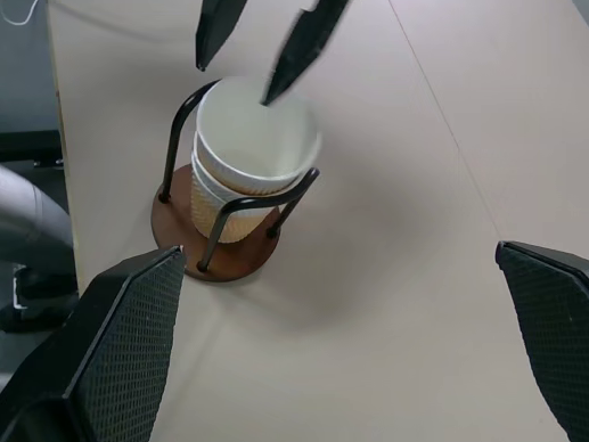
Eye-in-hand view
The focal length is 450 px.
Depth of the spot at [321, 381] from the viewer?
Answer:
34.7 cm
How far does the spot at [123, 6] lie from the point of view of this shot?
Answer:
41.8 cm
When you look at this picture and think about how far things are from the camera, which would you say is nearer, the spot at [88, 344] or the spot at [376, 265]?
Answer:
the spot at [88, 344]
Looking at this photo, is the spot at [56, 64] or the spot at [458, 205] farther from where the picture was taken?
Answer:
the spot at [458, 205]
How far does the spot at [264, 383] lie from the point of view of this shot?
Answer:
33.2 cm
